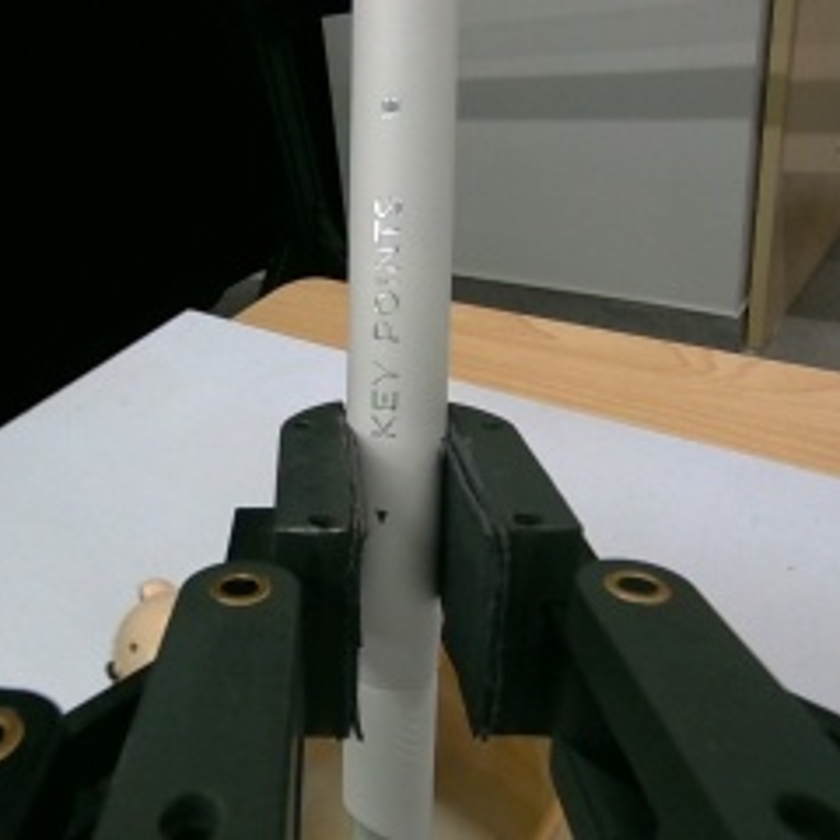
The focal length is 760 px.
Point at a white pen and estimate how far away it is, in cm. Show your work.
Pixel: (397, 351)
Edges: (349, 418), (447, 421)
Apparent size = √((447 - 349)² + (421 - 418)²) = 98 px
True size ≈ 1.2 cm
Distance = focal length × true size / apparent size = 760 × 1.2 / 98 = 9.3 cm
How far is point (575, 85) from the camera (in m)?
1.271
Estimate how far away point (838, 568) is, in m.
0.232
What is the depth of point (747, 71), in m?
1.116
